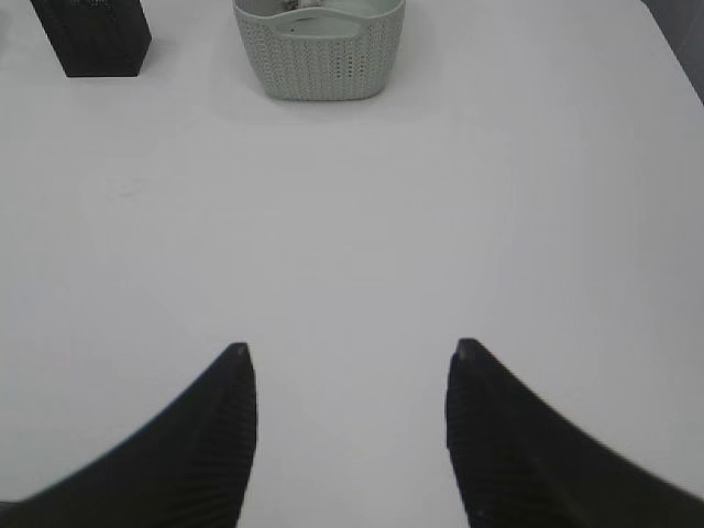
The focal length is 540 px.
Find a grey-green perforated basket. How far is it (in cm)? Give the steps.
Location: (331, 52)
Opposite edges: (246, 50), (396, 50)
Span in pixels = 396 − 246 = 150 px
Physical span ≈ 13.2 cm
Distance from the camera = focal length × physical span / span in pixels = 540 × 13.2 / 150 = 47.5 cm
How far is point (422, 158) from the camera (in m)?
0.47
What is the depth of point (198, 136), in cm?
48.9
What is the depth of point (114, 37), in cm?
51.2
